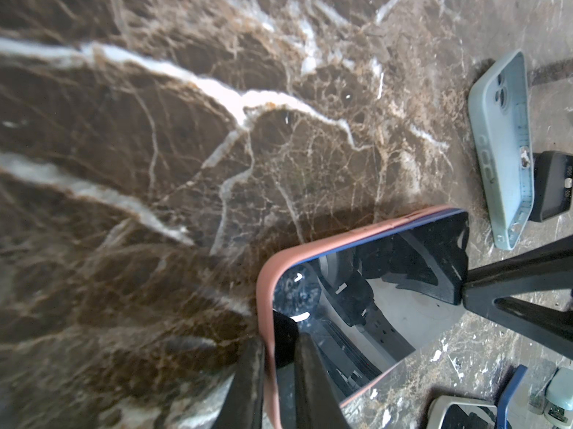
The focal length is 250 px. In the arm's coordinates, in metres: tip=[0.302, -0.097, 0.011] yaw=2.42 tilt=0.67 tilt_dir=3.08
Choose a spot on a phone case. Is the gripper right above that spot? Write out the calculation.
Phone case: at (266, 279)
Going straight down, the gripper lands at: (276, 351)
Offset right in the image ≈ -0.004 m
Offset up in the image ≈ 0.027 m
Image right, in the arm's axes = (cos(yaw), sin(yaw)) = (cos(2.42), sin(2.42)) = (-0.751, 0.661)
Image up, in the arm's axes = (-sin(yaw), cos(yaw)) = (-0.661, -0.751)
Move = offset right · image right + offset up · image up = -0.004 · (-0.751, 0.661) + 0.027 · (-0.661, -0.751) = (-0.015, -0.023) m
Goal = tip + move = (0.302, -0.097) + (-0.015, -0.023) = (0.287, -0.120) m
Length of the move = √((-0.015)² + (-0.023)²) = 0.027 m
Lined up (within 0.02 m)? 0.027 ≥ 0.02, so no
